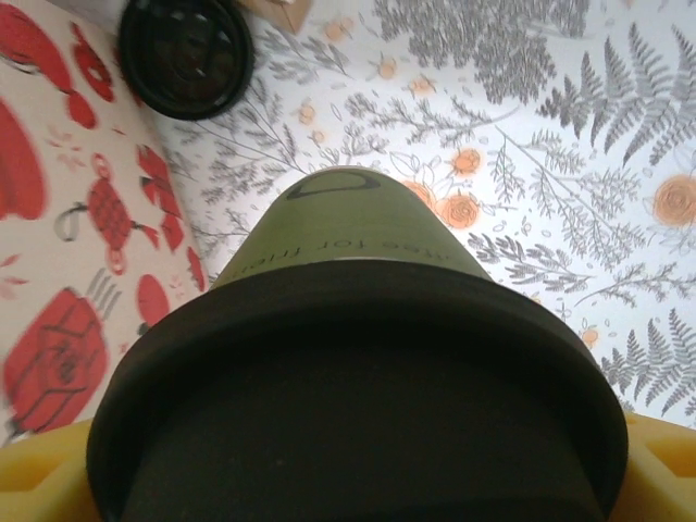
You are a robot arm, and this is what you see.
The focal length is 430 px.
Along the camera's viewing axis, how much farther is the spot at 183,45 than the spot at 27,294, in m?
0.139
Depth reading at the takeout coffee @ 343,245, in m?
0.074
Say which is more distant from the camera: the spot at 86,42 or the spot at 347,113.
spot at 347,113
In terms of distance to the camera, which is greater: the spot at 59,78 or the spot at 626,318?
spot at 626,318
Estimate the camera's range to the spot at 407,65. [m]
0.317
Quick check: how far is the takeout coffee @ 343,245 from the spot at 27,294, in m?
0.146
